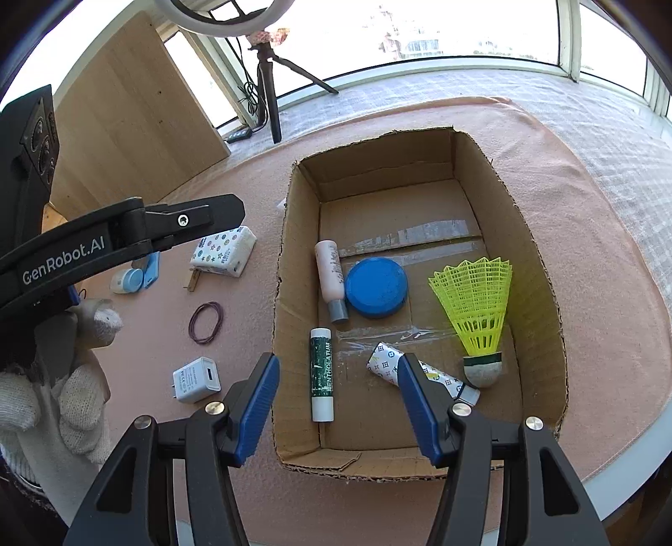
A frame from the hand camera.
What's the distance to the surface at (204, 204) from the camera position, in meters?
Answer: 0.104 meters
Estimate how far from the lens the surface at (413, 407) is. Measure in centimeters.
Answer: 8.7 centimeters
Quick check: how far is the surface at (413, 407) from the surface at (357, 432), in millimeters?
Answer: 102 millimeters
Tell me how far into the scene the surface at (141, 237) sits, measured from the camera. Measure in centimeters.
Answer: 6.9 centimeters
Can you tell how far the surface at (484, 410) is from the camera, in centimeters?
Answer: 14.6 centimeters
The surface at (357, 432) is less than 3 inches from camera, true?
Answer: No
